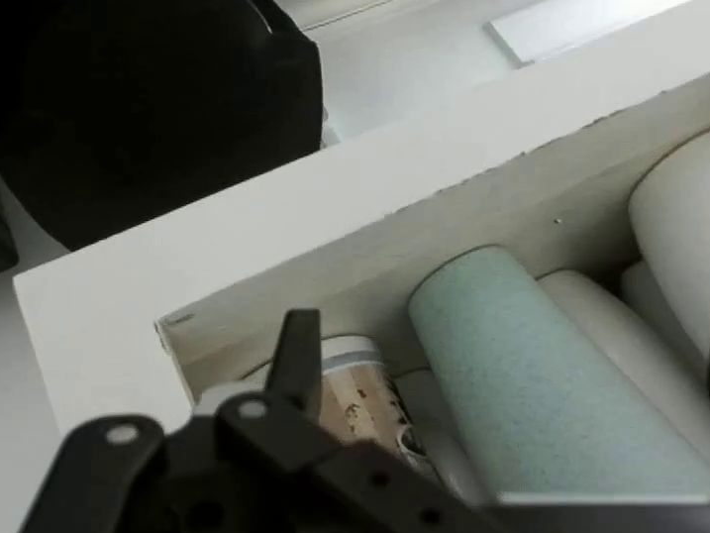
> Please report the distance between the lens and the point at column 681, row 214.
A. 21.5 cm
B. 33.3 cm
B
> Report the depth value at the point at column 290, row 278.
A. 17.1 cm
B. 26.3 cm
B
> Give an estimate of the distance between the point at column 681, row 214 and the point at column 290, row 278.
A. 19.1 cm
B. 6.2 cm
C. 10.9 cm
A
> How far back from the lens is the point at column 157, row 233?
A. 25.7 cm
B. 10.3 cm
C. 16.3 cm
A
